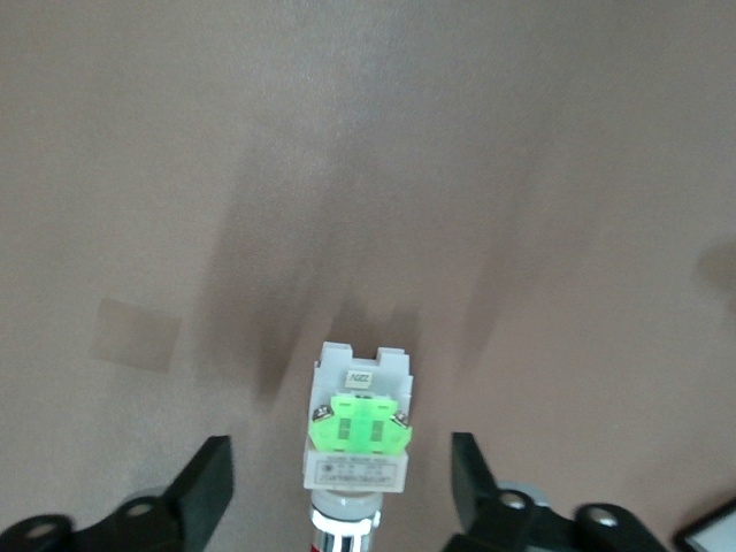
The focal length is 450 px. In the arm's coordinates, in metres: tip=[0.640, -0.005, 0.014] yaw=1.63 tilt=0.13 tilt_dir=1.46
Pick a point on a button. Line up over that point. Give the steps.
Button: at (340, 476)
Going straight down, the gripper lands at: (343, 449)
Error right in the picture ≈ -0.001 m
Error up in the picture ≈ -0.008 m
Picture right, in the arm's axes = (cos(yaw), sin(yaw)) = (cos(1.63), sin(1.63)) = (-0.059, 0.998)
Picture up, in the arm's axes = (-sin(yaw), cos(yaw)) = (-0.998, -0.059)
Move = error right × picture right + error up × picture up = -0.001 × (-0.059, 0.998) + (-0.008) × (-0.998, -0.059) = (0.008, -0.001) m
Target = tip + move = (0.640, -0.005) + (0.008, -0.001) = (0.648, -0.006) m
Length of the move = √(0.008² + (-0.001)²) = 0.008 m
Already lined up (within 0.02 m)? 0.008 < 0.02, so yes
